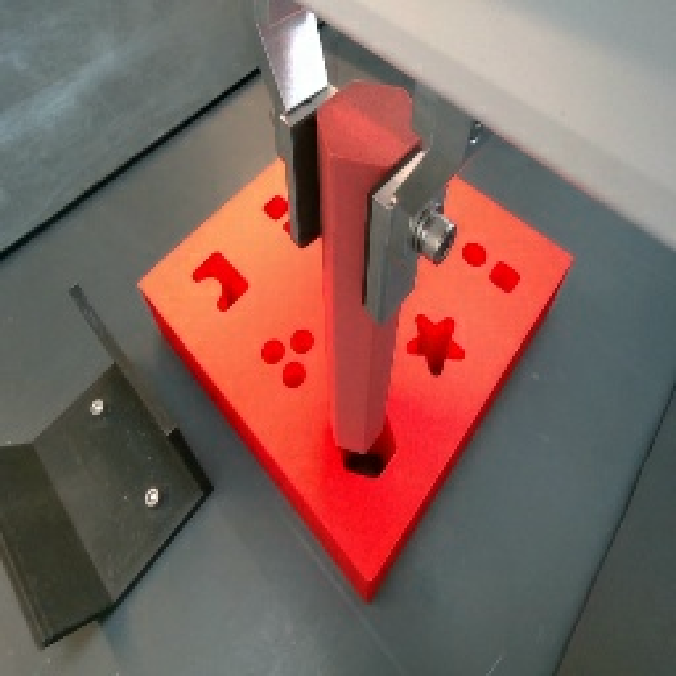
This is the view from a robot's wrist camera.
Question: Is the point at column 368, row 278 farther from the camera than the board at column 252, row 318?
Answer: nope

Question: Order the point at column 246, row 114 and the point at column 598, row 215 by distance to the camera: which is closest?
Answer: the point at column 598, row 215

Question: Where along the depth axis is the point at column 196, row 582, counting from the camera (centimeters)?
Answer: 26.2 centimeters

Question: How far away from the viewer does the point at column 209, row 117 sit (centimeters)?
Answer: 47.9 centimeters

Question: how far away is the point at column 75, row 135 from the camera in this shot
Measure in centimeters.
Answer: 42.0 centimeters

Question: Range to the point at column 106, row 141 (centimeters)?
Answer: 43.4 centimeters

